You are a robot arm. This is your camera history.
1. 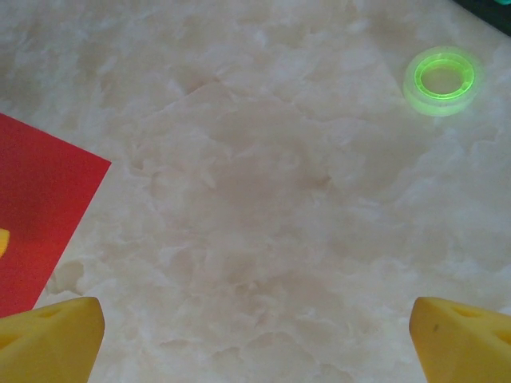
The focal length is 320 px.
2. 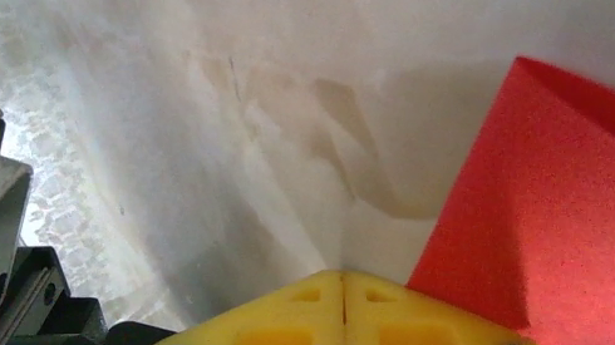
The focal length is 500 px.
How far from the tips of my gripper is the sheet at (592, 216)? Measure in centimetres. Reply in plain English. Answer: 5.3 cm.
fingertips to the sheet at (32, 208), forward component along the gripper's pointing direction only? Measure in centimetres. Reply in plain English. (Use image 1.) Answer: About 18.5 cm.
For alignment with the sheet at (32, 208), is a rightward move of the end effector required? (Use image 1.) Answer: no
